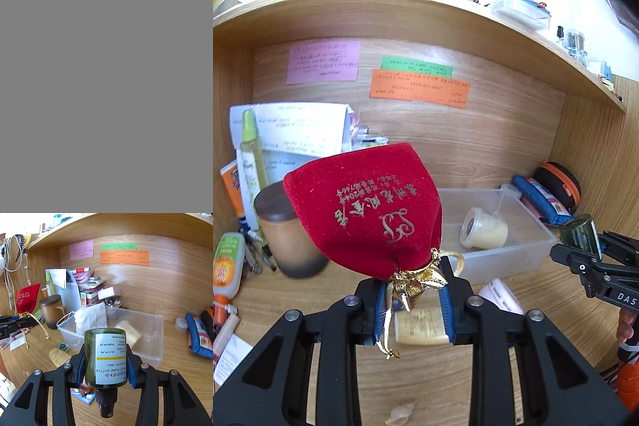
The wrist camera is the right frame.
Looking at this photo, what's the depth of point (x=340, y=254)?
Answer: roughly 8.0 cm
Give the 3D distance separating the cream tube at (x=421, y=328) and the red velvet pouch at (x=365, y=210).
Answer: roughly 16.6 cm
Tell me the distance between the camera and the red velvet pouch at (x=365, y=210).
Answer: roughly 8.3 cm
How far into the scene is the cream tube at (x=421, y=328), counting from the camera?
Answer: roughly 19.1 cm
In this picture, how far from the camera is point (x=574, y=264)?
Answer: roughly 14.8 cm
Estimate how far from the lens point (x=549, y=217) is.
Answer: roughly 40.5 cm
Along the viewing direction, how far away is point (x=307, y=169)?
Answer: roughly 8.3 cm
